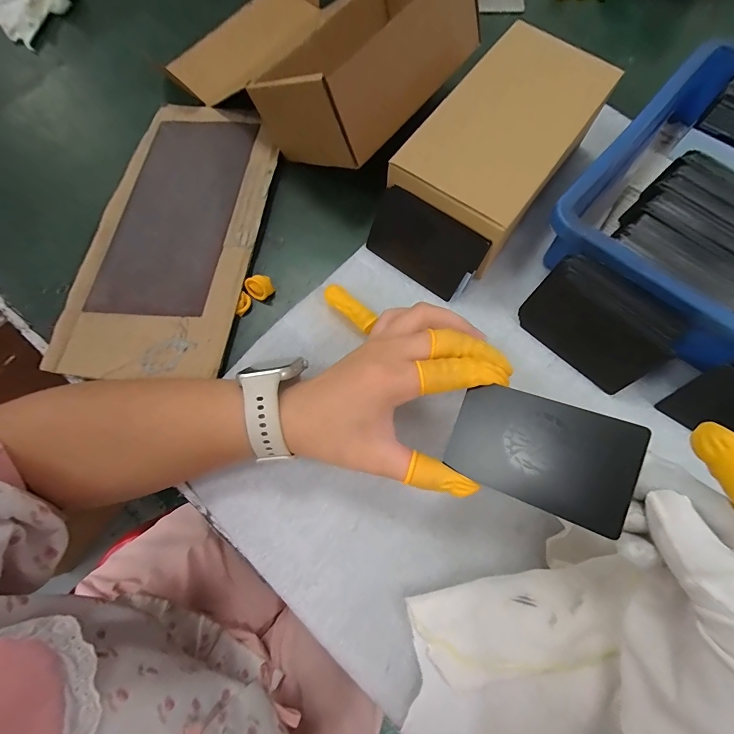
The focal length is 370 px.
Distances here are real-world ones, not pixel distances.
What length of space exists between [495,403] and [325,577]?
0.161 metres

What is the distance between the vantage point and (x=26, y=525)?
0.642ft

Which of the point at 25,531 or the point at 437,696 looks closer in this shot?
the point at 25,531

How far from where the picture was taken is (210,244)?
0.996 feet

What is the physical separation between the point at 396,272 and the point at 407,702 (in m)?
0.295

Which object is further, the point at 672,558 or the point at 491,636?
the point at 491,636

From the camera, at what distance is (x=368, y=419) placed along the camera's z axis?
0.645ft

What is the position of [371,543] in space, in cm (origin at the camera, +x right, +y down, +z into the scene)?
(0.3, 12.1, 25.0)

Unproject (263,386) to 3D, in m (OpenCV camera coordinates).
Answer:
(-0.061, 0.012, 0.216)

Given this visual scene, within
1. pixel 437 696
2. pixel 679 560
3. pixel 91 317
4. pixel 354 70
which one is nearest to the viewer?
pixel 679 560

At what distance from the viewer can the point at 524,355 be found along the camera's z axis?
286mm

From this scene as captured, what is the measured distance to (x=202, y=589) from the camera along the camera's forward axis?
38.0 cm

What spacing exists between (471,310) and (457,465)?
14.0 centimetres

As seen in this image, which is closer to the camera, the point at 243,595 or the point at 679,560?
the point at 679,560

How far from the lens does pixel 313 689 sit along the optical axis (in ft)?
1.144

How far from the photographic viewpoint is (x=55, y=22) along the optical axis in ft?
1.179

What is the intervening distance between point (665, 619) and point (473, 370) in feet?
0.465

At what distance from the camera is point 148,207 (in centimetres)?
31.4

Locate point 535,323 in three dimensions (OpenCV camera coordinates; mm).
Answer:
(132, -34, 285)

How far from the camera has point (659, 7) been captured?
39.8 cm

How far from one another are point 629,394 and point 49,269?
523 mm

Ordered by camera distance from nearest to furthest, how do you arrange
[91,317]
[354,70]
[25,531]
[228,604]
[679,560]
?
[679,560], [25,531], [354,70], [91,317], [228,604]

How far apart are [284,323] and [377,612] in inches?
8.29
